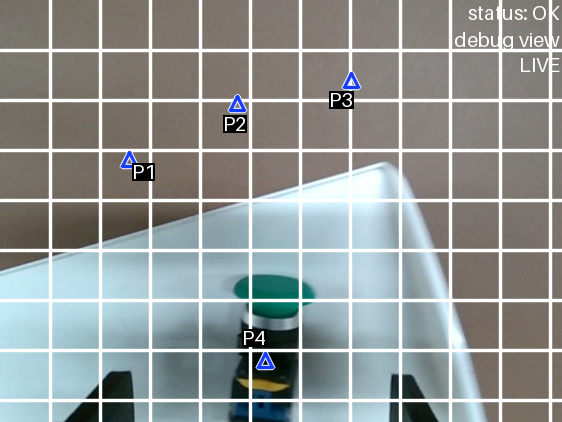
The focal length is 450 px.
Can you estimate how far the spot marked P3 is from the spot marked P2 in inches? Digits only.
3.0
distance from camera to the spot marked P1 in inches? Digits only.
12.3
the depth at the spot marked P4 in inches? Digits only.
8.3
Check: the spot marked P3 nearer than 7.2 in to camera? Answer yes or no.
no
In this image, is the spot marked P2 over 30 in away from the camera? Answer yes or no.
no
